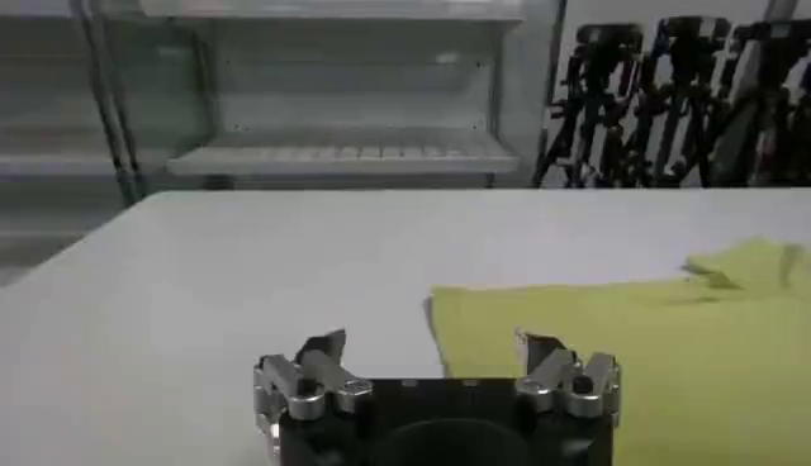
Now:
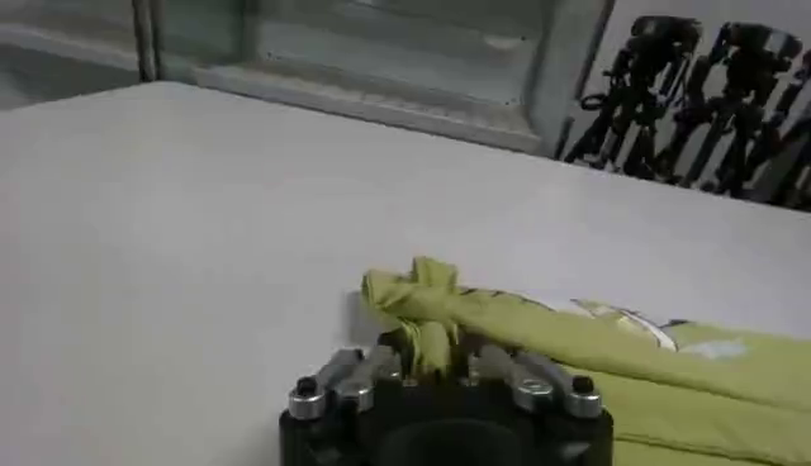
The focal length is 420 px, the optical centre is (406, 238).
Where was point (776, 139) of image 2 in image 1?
[726, 111]
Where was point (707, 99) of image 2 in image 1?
[659, 88]
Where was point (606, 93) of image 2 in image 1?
[566, 100]
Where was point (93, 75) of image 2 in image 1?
[61, 181]
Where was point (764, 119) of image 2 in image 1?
[712, 95]
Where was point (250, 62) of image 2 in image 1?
[219, 139]
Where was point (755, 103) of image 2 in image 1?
[702, 82]
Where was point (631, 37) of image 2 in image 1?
[578, 45]
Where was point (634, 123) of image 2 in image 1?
[599, 126]
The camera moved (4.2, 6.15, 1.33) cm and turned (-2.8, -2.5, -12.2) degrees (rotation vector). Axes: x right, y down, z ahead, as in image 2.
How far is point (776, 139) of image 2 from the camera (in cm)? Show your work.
In image 1: (726, 111)
Lens distortion: small
Without the rotation = (726, 111) rotated by (2.8, 2.5, 12.2) degrees = (783, 160)
Shift in y = 160 - 139 = 21 px
Pixels from centre = 160 - 238 = -78 px
Depth = (focal length * move down - pixels from centre * move ahead) / shift = (420 * 6.15 - (-78) * 1.33) / 21 = (2583 - (-103.74)) / 21 = 2686.74 / 21 = 127.9 cm
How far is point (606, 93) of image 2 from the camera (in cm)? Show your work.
In image 1: (566, 100)
Lens distortion: small
Without the rotation = (566, 100) rotated by (2.8, 2.5, 12.2) degrees = (619, 115)
Shift in y = 115 - 93 = 22 px
Pixels from centre = 115 - 238 = -123 px
Depth = (focal length * move down - pixels from centre * move ahead) / shift = (420 * 6.15 - (-123) * 1.33) / 22 = (2583 - (-163.59)) / 22 = 2746.59 / 22 = 124.8 cm
